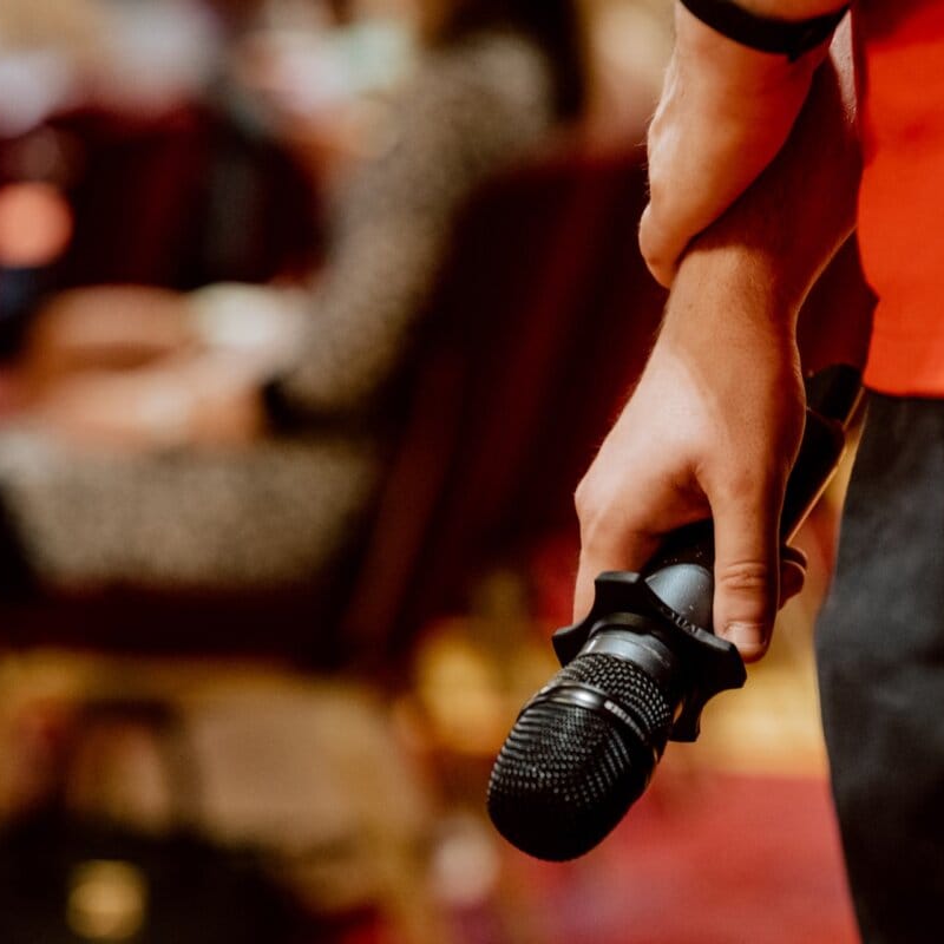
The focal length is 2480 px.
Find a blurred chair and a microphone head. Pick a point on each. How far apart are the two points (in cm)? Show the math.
Blurred chair: pixel (428, 456), depth: about 225.6 cm
Microphone head: pixel (578, 758), depth: about 80.0 cm
Gap across the image: about 11.4 cm
Depth gap = 225.6 - 80.0 = 145.6 cm
Distance = sqrt(gap across the image^2 + depth gap^2) = sqrt(11.4^2 + 145.6^2) = 146.0 cm
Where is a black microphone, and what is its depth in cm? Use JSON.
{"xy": [641, 667], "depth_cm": 82.4}
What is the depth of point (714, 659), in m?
0.836
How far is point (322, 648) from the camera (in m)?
2.297
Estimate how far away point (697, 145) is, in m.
0.894
